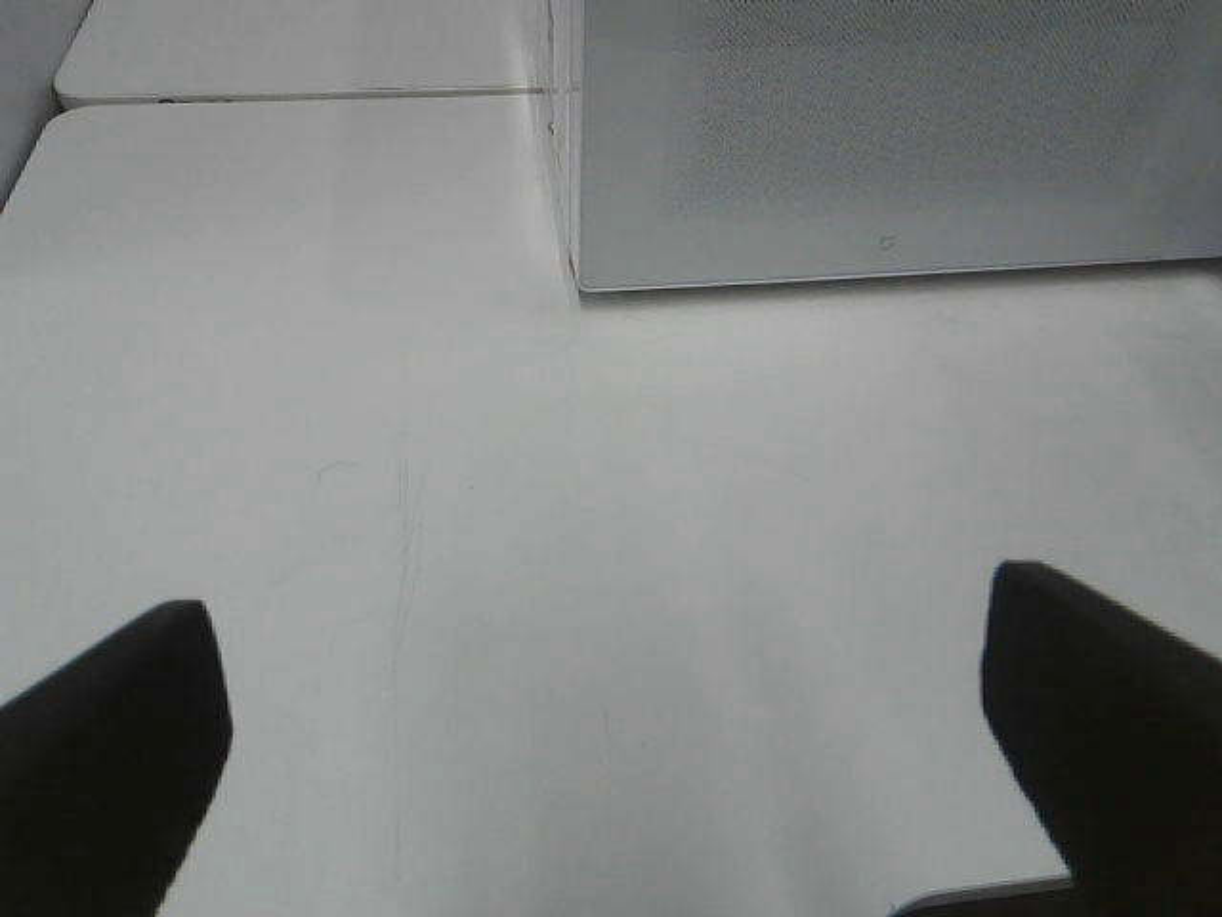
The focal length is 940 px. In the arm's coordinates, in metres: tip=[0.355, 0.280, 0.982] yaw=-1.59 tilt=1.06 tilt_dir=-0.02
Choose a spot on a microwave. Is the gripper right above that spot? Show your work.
Microwave: pixel (739, 142)
Where the gripper would land: below the picture
Error right in the picture ≈ 0.072 m
Error up in the picture ≈ 0.358 m
Picture right, in the arm's axes = (cos(yaw), sin(yaw)) = (cos(-1.59), sin(-1.59)) = (-0.019, -1.000)
Picture up, in the arm's axes = (-sin(yaw), cos(yaw)) = (1.000, -0.019)
Move = error right * picture right + error up * picture up = 0.072 * (-0.019, -1.000) + 0.358 * (1.000, -0.019) = (0.357, -0.079) m
New position = tip + move = (0.355, 0.280) + (0.357, -0.079) = (0.712, 0.201) m
Length of the move = sqrt(0.357^2 + (-0.079)^2) = 0.366 m
Lined up (within 0.02 m)? 0.366 >= 0.02, so no
